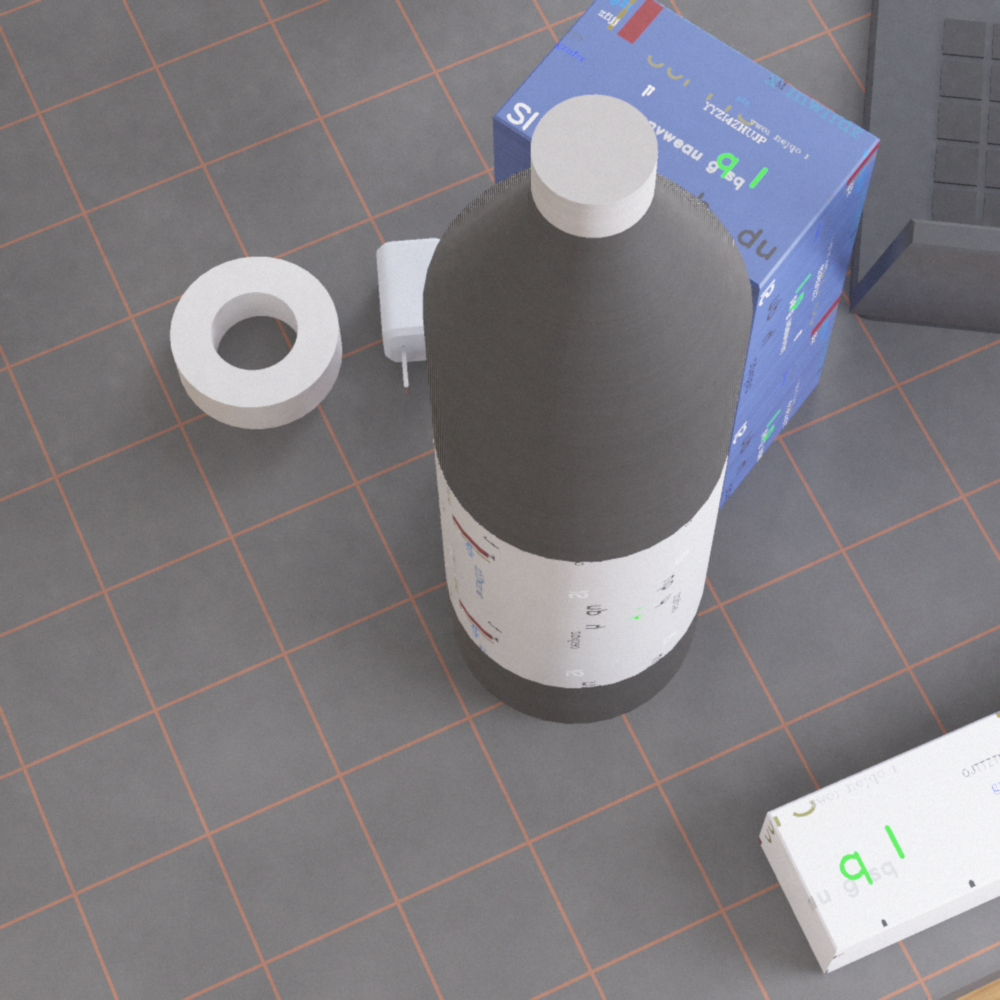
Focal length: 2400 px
Measure how far the spot at pixel x=193, y=633 and the bottle @ x=582, y=415 are from each other. Give it in inches. Round it. Spell it out. Eleven inches.
Checking: how far is the spot at pixel x=415, y=64 from the spot at pixel x=670, y=3 (inches)? Round it. Spell it out. Four inches.
Is the bottle @ x=582, y=415 less than 50 inches away from where the picture was taken? Write 1 for yes and 0 for no. 1
the spot at pixel x=670, y=3 further than 80 inches from cam
Write 1 for yes and 0 for no. 0
Estimate the camera's range to the spot at pixel x=179, y=373. Give it in inches. Round it. Spell it out. Thirty-five inches.
From the camera, how far is the spot at pixel x=193, y=633 (inches)? Round it. Spell it out. Thirty-four inches.
